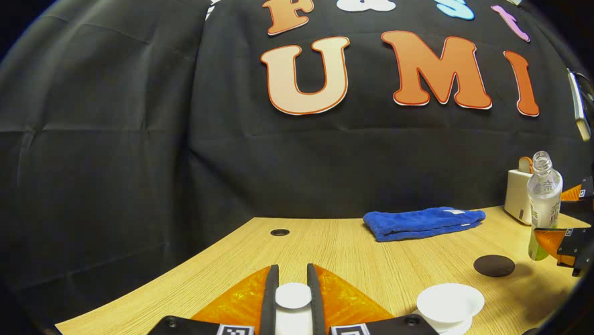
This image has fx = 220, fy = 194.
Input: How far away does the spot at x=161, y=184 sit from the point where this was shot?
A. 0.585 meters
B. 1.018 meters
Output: A. 0.585 meters
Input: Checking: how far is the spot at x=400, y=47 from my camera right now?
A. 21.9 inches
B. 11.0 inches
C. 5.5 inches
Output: A. 21.9 inches
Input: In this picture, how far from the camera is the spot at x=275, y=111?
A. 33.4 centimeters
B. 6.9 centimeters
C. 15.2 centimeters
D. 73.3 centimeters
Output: D. 73.3 centimeters
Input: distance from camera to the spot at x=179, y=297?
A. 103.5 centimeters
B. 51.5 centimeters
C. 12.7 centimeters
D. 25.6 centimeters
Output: D. 25.6 centimeters
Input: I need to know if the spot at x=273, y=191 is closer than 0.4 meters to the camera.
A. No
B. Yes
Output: A. No
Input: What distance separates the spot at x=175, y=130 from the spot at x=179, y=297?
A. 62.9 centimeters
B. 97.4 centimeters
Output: A. 62.9 centimeters
